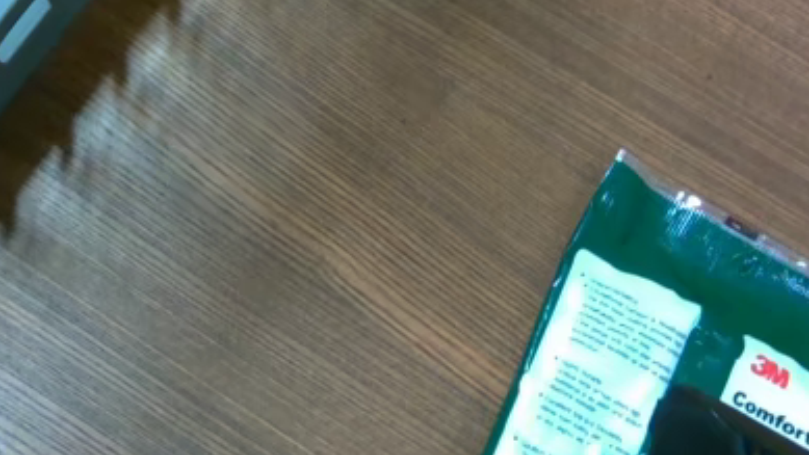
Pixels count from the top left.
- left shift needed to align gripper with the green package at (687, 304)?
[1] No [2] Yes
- 1
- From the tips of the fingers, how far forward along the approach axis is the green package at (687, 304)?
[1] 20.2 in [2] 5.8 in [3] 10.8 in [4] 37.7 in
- 2
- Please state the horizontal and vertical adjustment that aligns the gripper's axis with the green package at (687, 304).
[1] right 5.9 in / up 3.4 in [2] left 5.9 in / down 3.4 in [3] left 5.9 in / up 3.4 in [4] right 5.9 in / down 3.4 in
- 4
